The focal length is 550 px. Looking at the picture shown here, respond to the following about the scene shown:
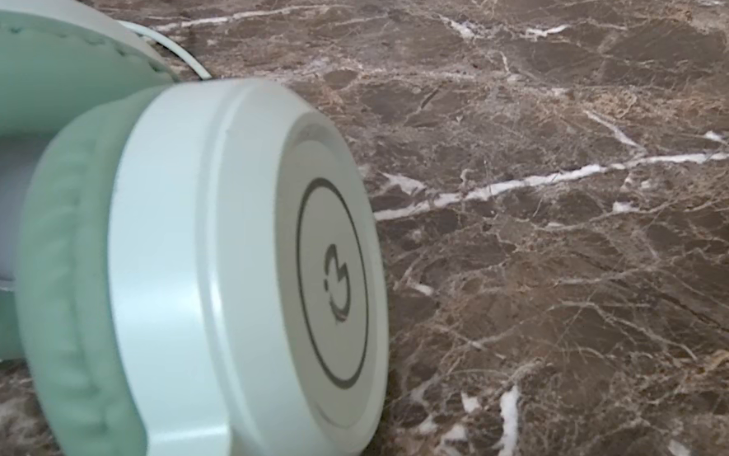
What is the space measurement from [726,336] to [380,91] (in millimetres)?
197

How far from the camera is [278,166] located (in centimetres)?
11.9

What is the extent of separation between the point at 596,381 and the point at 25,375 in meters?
0.191

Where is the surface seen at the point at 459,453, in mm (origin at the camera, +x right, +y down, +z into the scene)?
(30, 67, 168)

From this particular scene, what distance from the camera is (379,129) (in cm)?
27.6

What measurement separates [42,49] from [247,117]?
0.203 ft

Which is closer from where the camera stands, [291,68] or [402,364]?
[402,364]

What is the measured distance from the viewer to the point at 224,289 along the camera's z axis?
107 mm

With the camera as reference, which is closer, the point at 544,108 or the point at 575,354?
the point at 575,354

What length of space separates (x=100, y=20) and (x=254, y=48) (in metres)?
0.159

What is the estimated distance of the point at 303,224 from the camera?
12.2 centimetres

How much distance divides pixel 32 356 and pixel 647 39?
12.38 inches

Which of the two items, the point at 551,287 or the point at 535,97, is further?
the point at 535,97

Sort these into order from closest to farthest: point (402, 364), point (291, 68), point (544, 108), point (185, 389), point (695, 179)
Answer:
point (185, 389) → point (402, 364) → point (695, 179) → point (544, 108) → point (291, 68)

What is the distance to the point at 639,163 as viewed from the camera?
238 mm

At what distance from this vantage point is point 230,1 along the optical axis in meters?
0.367

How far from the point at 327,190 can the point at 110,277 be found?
0.047 meters

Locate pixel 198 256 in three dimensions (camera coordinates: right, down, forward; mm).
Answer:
(-28, 5, 109)

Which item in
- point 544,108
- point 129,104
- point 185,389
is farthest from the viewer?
point 544,108

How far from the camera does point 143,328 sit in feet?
0.349

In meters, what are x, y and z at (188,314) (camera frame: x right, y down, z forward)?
(-0.029, 0.015, 0.106)

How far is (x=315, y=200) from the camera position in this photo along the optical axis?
13.1 cm

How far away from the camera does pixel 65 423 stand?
0.112 metres
